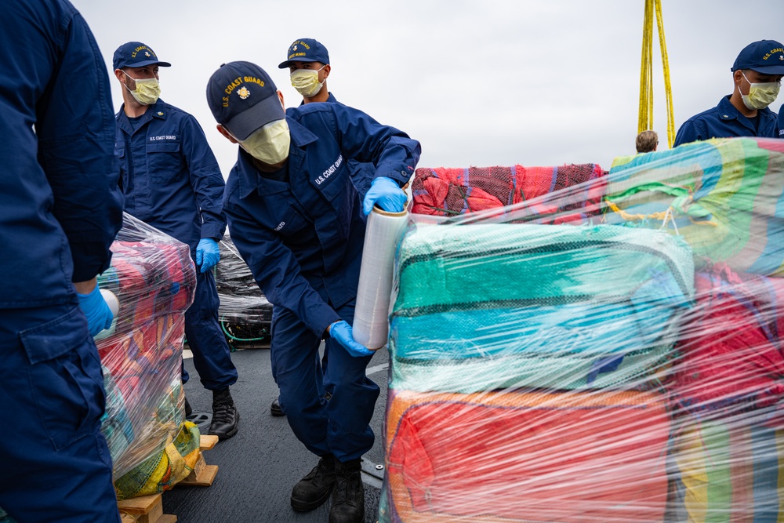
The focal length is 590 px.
- Width across the navy blue trousers at pixel <311, 384>, please. Answer in meters.
= 0.38
- Roughly how long would you say the teal wrapped bundle at pixel <535, 306> is (meters)?
= 0.73
- Grasp planning: width of the roll of clear plastic wrap at pixel <376, 277> (meters)?
= 0.09
- Where along the depth axis is the navy blue ball cap at pixel <243, 98>, counting from the camera (meters)?
= 2.03
- The black work boot at pixel <314, 486> and the teal wrapped bundle at pixel <535, 306>: which one is nearer to the camera?
= teal wrapped bundle
